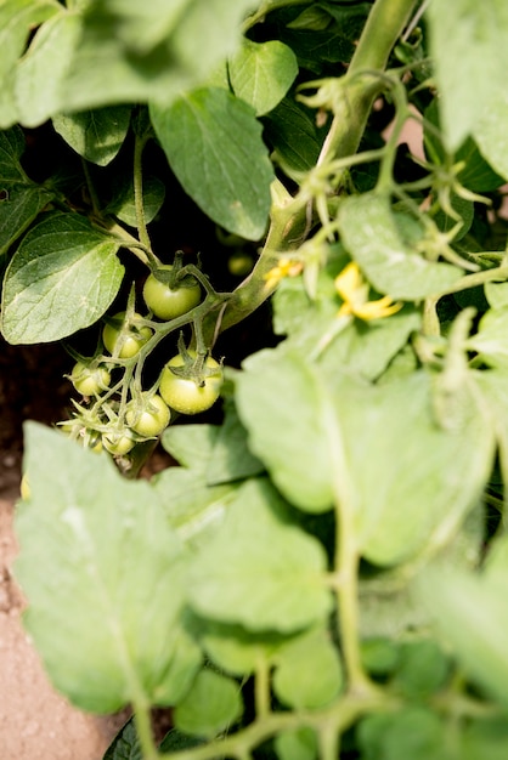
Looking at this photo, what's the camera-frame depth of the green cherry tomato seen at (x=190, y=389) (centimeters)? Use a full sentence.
The distance from the camera to the green cherry tomato seen at (x=190, y=389) is 40 cm.

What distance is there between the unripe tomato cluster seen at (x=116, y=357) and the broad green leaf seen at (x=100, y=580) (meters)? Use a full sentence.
A straight line from the unripe tomato cluster seen at (x=116, y=357) to the broad green leaf seen at (x=100, y=580) would be 0.14 m long.

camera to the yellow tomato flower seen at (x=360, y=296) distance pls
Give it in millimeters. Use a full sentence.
The distance between the lens and the yellow tomato flower seen at (x=360, y=296) is 315 mm.

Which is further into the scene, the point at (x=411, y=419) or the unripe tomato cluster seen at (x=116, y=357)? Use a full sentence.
When the point at (x=411, y=419) and the unripe tomato cluster seen at (x=116, y=357) are compared by camera distance, the farther is the unripe tomato cluster seen at (x=116, y=357).

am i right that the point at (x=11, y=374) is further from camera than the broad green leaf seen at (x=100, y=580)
Yes.

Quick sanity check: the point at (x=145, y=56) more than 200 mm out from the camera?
Yes.

